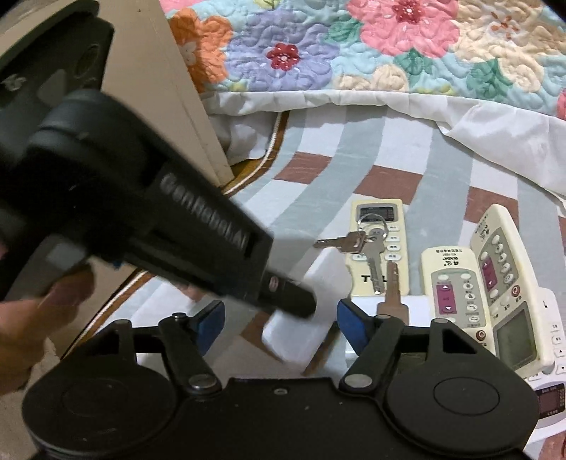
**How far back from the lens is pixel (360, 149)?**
It's about 348 mm away.

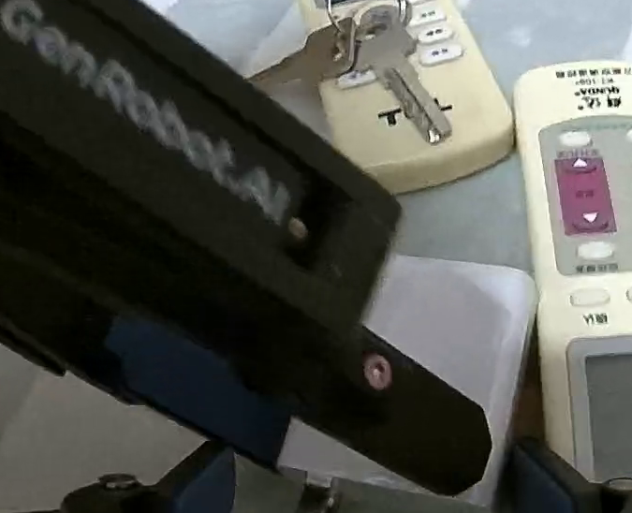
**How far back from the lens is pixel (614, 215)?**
It's about 164 mm away.

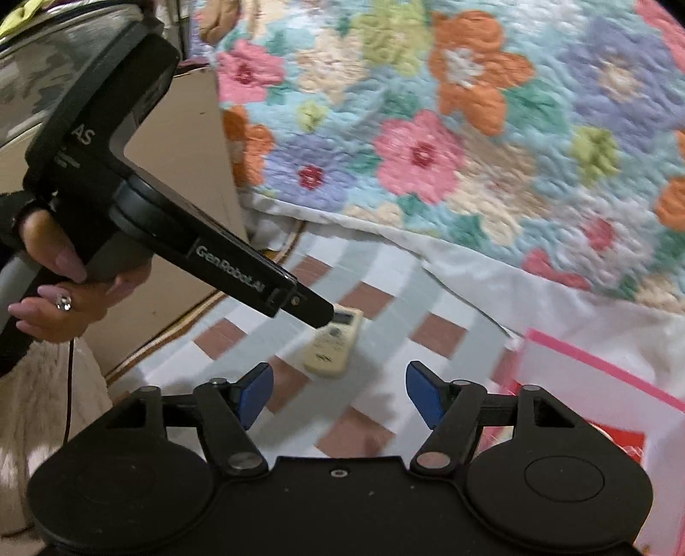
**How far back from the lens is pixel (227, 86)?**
It's about 492 mm away.

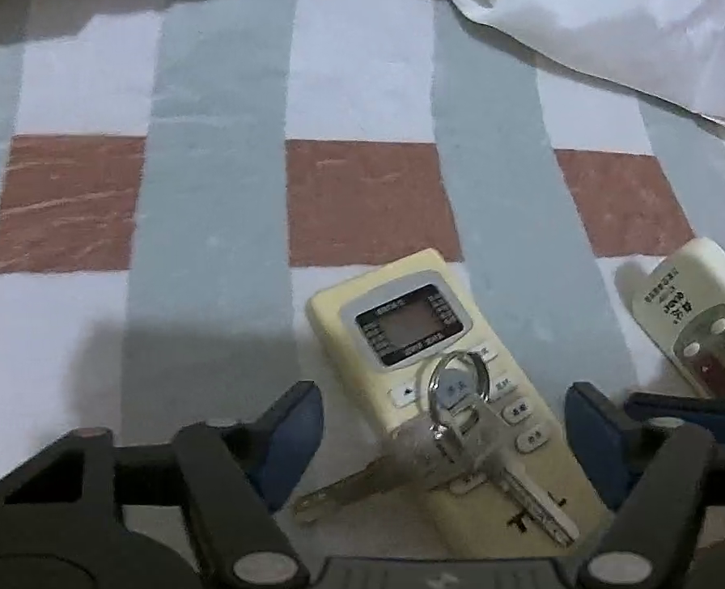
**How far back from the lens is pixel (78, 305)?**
It's about 211 mm away.

